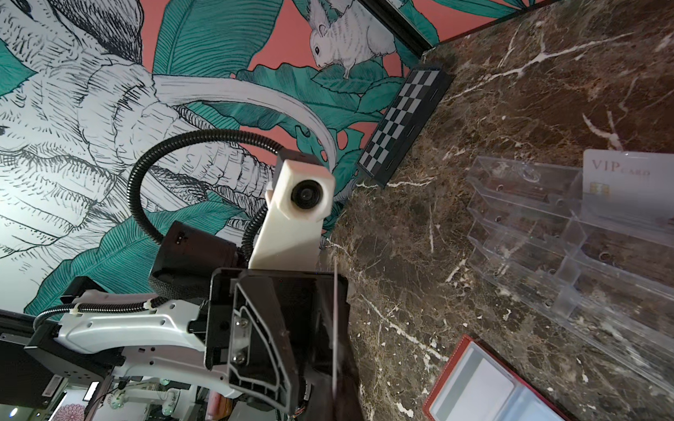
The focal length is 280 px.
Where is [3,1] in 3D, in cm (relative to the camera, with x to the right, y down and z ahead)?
(-59.5, -34.7, 50.7)

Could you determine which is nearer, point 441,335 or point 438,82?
point 441,335

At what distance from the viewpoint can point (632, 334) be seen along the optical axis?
0.723 feet

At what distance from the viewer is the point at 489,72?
19.38 inches

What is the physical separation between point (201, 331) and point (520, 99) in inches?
19.83

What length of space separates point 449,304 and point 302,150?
0.514 metres

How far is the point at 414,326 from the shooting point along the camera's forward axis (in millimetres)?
400

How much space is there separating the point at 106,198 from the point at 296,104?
48.8 cm

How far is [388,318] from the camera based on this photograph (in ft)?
1.481

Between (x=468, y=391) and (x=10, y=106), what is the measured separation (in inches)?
35.53

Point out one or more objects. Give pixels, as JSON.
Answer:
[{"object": "clear acrylic rack", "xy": [538, 251]}]

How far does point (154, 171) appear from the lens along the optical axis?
2.118ft

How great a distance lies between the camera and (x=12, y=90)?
537 millimetres

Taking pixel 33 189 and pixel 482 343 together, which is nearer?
pixel 482 343

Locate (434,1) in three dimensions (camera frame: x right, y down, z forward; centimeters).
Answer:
(19.9, -40.0, 60.8)

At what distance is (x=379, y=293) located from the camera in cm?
49.5

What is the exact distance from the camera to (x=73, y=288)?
342 millimetres

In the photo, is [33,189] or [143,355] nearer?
[143,355]
